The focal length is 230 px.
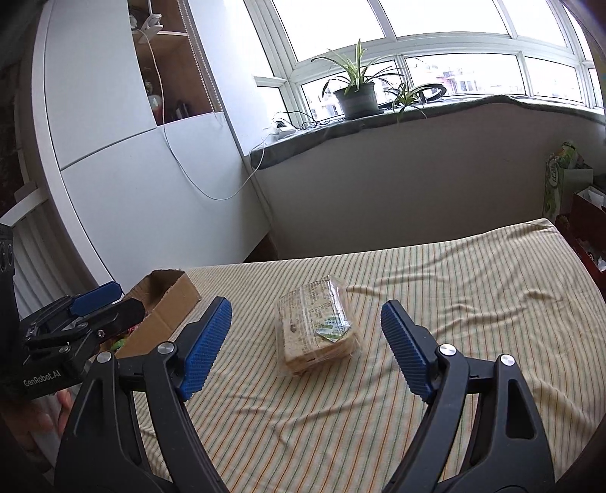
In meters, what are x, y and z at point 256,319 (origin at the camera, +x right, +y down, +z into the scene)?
(-0.068, 0.115, 0.318)

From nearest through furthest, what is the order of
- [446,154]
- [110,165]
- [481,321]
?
1. [481,321]
2. [110,165]
3. [446,154]

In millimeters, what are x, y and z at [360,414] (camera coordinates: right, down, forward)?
(49, 153, 159)

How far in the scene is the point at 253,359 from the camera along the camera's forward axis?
254 millimetres

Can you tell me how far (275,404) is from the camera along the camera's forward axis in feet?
0.629

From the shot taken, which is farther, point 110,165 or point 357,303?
point 110,165

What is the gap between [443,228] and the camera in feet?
2.226

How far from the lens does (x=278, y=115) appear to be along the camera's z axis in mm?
1132

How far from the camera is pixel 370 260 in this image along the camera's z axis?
1.139ft

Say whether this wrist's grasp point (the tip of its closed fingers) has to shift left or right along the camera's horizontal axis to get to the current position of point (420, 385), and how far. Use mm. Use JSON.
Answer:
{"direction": "right", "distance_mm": 39}

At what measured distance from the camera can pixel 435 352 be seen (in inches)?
2.65

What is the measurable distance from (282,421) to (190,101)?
97.7cm

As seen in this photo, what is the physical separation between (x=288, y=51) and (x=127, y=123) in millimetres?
1196

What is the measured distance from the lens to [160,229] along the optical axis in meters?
0.513

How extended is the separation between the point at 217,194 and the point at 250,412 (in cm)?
65.0

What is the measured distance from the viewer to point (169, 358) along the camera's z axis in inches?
2.52

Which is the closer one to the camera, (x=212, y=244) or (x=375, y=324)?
(x=375, y=324)

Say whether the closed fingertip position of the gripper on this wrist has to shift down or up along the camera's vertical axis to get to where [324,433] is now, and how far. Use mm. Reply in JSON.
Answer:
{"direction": "down", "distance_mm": 132}

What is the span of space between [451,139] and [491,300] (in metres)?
0.539

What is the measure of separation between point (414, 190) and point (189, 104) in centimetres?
86.7

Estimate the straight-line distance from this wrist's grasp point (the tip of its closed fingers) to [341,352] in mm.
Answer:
119

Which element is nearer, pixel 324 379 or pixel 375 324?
pixel 324 379

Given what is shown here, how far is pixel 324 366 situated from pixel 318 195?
0.640 metres

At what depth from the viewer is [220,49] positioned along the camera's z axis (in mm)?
683

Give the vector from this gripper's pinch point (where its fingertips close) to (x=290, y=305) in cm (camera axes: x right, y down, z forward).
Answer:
(-1.8, 4.2, 14.5)

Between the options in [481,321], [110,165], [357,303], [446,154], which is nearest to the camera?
[481,321]

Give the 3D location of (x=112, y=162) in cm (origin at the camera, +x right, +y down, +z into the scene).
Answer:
(-44.6, -18.0, 38.3)
